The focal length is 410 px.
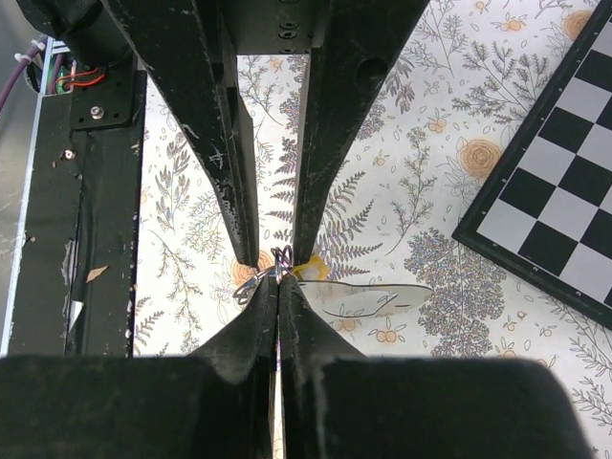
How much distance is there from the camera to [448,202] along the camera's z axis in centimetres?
38.7

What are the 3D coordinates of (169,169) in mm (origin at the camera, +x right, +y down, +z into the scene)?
(-140, -61, 417)

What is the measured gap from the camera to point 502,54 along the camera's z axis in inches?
16.90

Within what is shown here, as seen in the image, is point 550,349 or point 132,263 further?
point 132,263

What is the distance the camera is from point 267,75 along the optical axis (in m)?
0.443

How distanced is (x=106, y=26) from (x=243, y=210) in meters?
0.392

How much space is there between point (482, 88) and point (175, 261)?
0.345m

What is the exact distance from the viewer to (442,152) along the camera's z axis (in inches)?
15.83

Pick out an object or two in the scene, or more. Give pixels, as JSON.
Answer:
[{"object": "yellow tag", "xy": [313, 269]}]

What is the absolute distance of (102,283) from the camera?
0.386 metres

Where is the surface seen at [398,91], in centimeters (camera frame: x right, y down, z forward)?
(9.2, -14.0, 42.5)

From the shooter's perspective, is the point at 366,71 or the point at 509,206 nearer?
the point at 366,71

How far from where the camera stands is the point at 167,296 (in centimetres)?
37.9

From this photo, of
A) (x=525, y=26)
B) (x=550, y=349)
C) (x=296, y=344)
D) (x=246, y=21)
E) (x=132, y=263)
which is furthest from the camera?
(x=525, y=26)

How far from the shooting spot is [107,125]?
0.432 metres

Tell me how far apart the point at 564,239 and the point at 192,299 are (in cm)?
32.3

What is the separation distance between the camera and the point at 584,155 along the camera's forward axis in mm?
369

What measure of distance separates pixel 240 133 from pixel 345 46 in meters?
0.040
